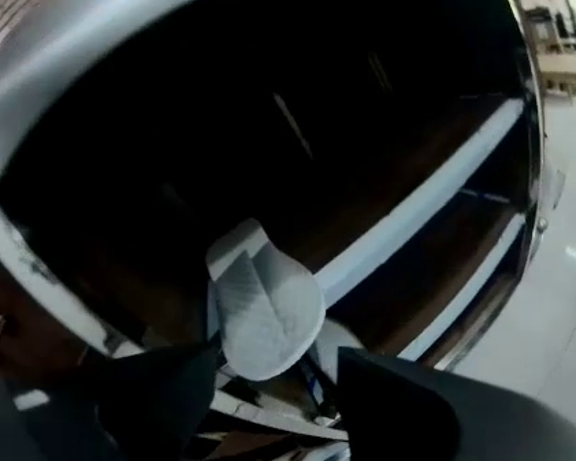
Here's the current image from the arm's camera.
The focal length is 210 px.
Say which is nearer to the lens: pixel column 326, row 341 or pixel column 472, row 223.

pixel column 326, row 341

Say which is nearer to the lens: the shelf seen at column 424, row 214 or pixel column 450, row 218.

shelf seen at column 424, row 214

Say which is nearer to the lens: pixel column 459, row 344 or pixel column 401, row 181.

pixel column 401, row 181

